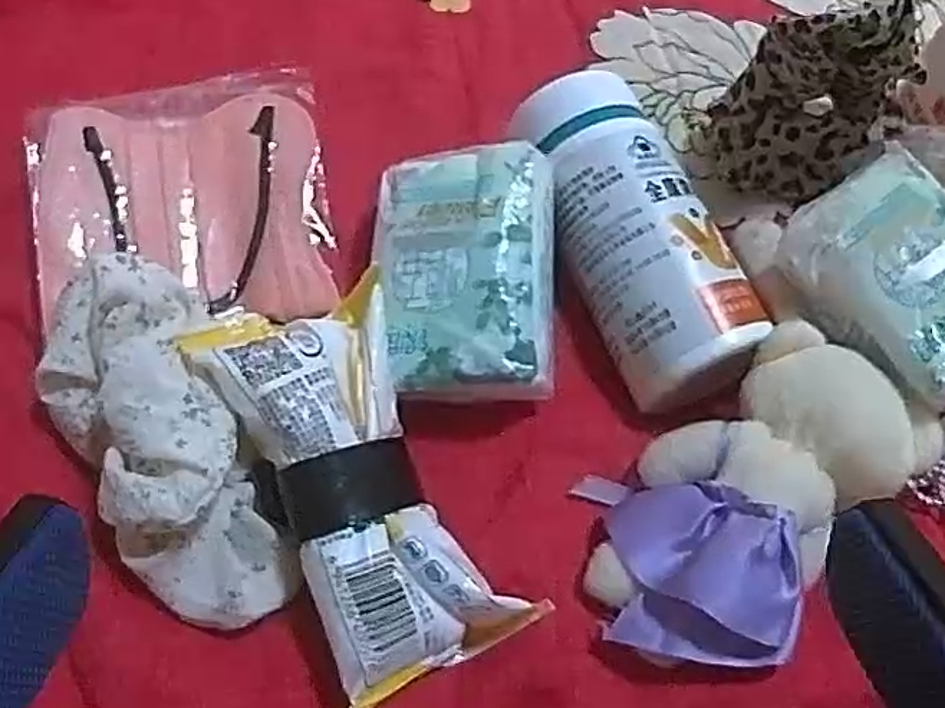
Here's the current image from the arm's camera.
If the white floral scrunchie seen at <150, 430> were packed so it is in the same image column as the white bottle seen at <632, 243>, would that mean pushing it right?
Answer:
yes
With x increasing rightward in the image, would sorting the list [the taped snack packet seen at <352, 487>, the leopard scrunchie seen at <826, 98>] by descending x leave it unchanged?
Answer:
no
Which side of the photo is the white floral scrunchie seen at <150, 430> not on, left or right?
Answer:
right
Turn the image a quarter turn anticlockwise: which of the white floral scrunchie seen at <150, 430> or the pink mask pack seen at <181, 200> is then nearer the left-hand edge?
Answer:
the pink mask pack
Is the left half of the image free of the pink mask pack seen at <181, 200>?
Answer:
no
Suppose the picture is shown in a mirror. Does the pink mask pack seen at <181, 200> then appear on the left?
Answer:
no
